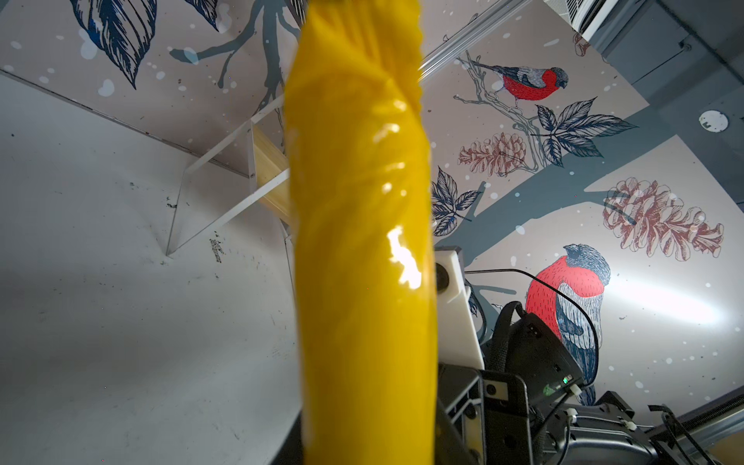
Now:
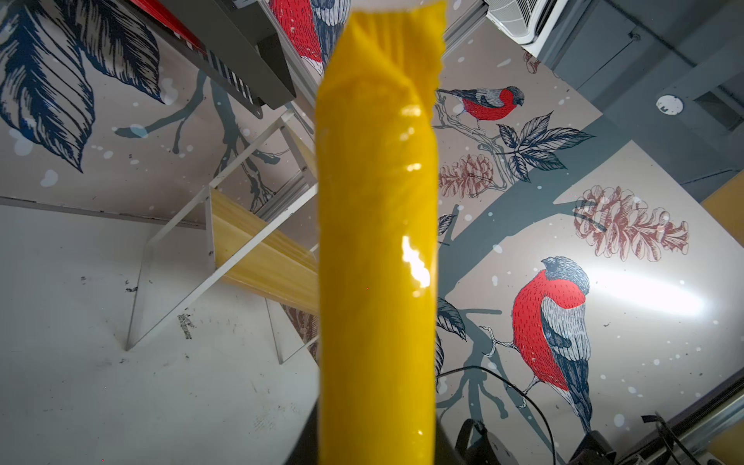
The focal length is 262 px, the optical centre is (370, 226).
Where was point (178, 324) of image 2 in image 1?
[210, 247]
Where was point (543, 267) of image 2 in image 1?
[564, 254]
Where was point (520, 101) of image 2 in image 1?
[563, 84]
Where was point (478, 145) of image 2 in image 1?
[513, 124]
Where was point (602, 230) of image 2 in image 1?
[632, 223]
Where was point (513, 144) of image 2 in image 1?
[550, 127]
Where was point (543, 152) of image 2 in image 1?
[581, 138]
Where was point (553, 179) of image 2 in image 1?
[588, 167]
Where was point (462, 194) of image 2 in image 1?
[491, 172]
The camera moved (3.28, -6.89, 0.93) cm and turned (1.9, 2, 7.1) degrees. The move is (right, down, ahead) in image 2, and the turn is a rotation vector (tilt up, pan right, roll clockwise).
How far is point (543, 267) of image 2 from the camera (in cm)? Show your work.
Match in image 1: (564, 254)
Lens distortion: small
Corrected for the turn = (564, 254) rotated by (-1.9, -2, -7.1) degrees = (553, 239)
Disparity in y = 239 - 267 = -28 px
Pixels from centre = 239 - 226 = 13 px
Depth = (focal length * move down - pixels from centre * move ahead) / disparity = (262 * (-6.89) - 13 * 0.93) / (-28) = (-1805.18 - 12.09) / (-28) = -1817.27 / (-28) = 64.9 cm
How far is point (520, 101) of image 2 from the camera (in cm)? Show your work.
Match in image 1: (563, 84)
Lens distortion: small, but non-square pixels can throw off triangulation
Estimated depth ≈ 69.7 cm
